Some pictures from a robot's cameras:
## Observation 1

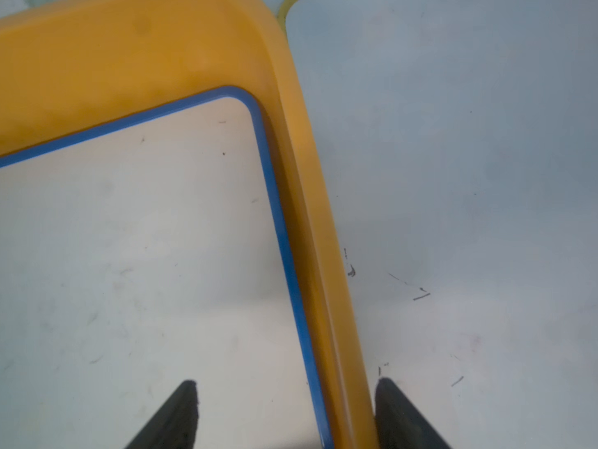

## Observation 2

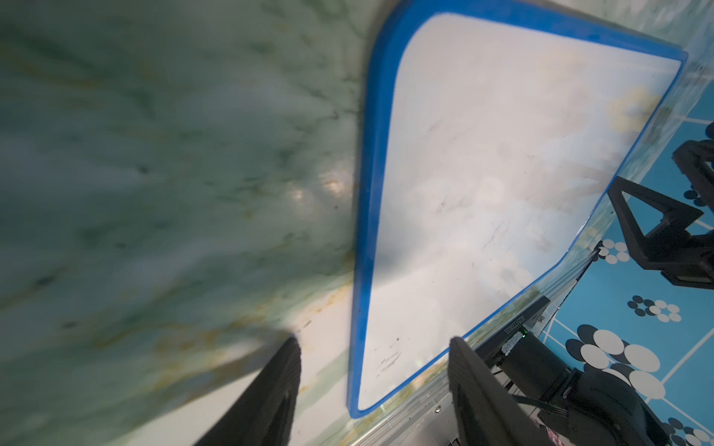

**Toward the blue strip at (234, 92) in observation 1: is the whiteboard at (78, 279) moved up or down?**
up

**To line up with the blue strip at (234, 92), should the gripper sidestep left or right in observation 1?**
left

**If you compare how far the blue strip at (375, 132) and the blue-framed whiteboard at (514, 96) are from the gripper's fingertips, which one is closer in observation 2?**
the blue strip

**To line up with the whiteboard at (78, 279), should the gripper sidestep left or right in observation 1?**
left

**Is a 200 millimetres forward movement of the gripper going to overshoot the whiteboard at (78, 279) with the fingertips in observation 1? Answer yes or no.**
yes

